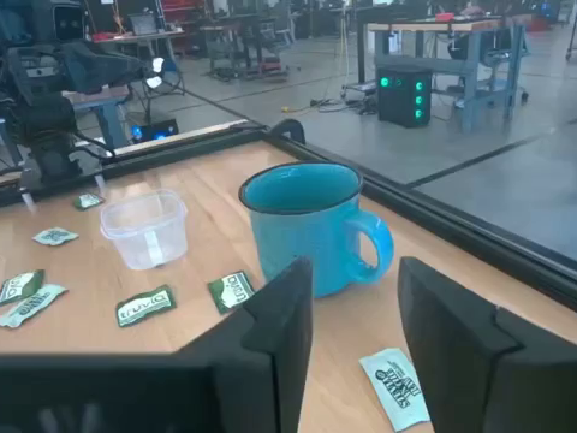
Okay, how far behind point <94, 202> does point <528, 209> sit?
approx. 138.6 cm
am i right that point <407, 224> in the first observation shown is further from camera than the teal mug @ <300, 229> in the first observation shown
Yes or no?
yes
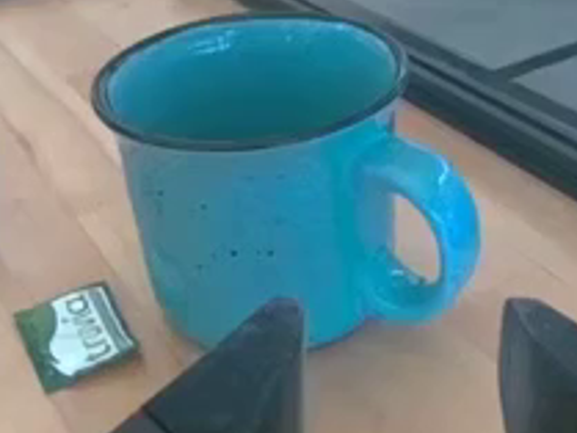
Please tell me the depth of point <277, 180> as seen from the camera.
approx. 29.2 cm
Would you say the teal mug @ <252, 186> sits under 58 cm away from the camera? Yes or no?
yes
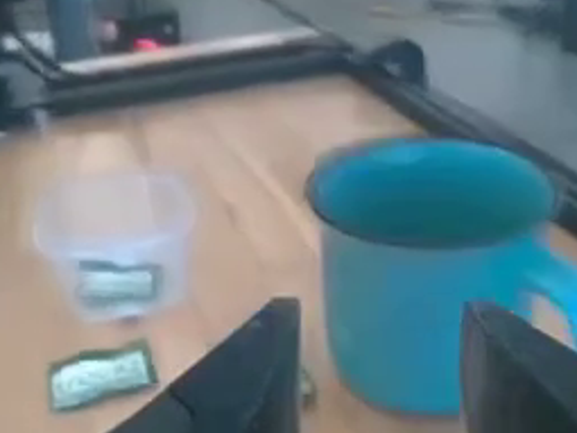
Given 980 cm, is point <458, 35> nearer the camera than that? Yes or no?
yes
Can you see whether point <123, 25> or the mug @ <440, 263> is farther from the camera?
point <123, 25>
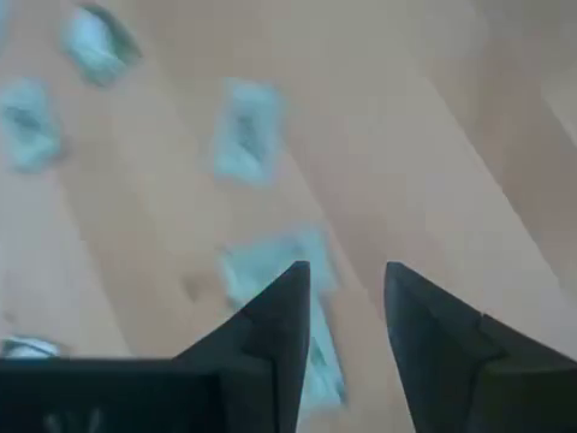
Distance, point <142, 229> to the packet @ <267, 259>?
approx. 8.1 cm
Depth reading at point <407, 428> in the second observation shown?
approx. 29.8 cm
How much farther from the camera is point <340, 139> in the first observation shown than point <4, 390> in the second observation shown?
310.5 cm
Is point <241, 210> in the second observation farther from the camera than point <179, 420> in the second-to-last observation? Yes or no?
yes
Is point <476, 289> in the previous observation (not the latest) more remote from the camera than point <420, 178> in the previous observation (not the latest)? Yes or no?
no
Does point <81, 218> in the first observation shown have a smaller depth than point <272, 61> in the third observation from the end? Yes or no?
no
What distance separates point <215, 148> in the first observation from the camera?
approx. 79.2 cm
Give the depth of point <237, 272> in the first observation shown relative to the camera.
approx. 41.1 cm
